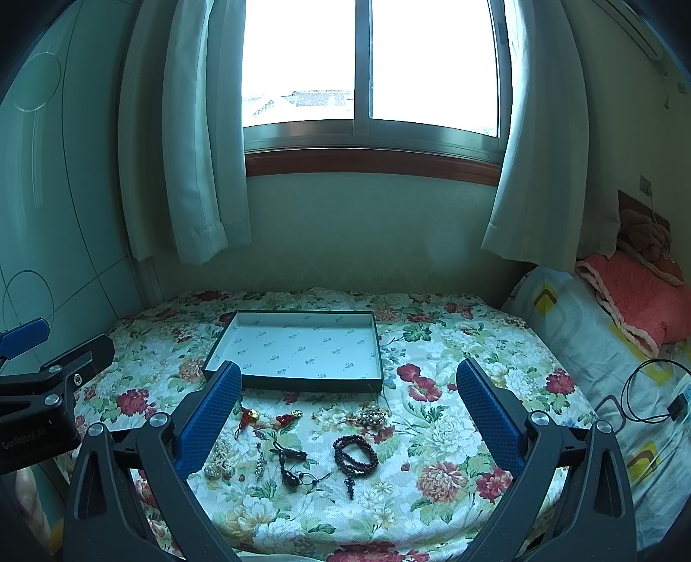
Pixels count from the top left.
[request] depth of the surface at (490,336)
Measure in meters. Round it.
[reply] Approximately 0.56 meters.
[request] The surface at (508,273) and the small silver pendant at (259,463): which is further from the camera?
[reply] The surface at (508,273).
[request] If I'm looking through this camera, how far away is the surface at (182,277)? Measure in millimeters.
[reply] Approximately 811 millimeters.
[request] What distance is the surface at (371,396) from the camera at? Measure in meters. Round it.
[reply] Approximately 0.42 meters.
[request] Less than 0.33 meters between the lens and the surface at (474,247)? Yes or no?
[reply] No.
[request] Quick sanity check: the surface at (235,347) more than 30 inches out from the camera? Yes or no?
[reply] No.
